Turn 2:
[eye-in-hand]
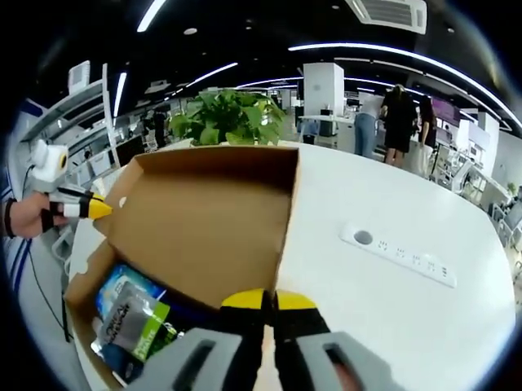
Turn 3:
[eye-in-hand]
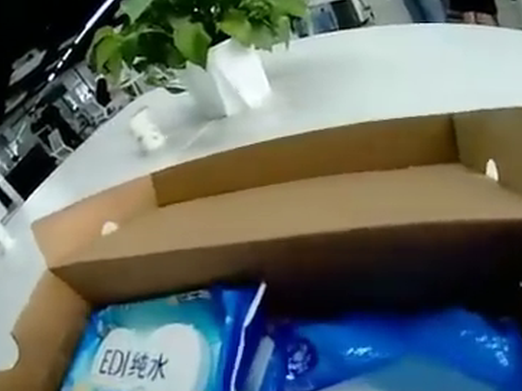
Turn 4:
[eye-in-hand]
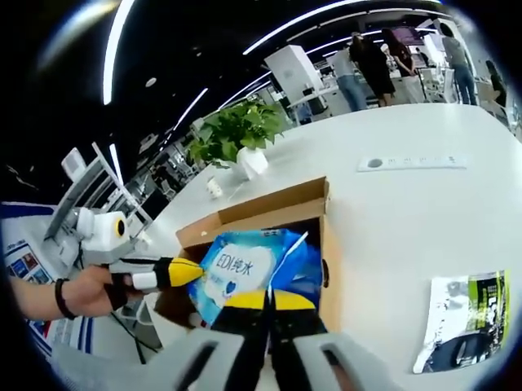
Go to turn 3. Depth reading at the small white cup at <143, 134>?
554 millimeters.
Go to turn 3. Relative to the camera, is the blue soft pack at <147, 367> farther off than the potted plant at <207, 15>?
No.
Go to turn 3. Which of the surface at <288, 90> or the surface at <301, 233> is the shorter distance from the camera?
The surface at <301, 233>.
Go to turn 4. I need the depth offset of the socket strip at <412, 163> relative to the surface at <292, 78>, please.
-3921 millimeters.
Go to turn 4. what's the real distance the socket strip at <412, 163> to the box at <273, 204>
345 millimeters.
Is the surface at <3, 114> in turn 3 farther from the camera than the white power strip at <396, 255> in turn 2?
Yes.
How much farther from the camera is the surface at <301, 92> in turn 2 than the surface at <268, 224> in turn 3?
4576 millimeters.
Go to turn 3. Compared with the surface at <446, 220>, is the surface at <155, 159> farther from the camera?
Yes.
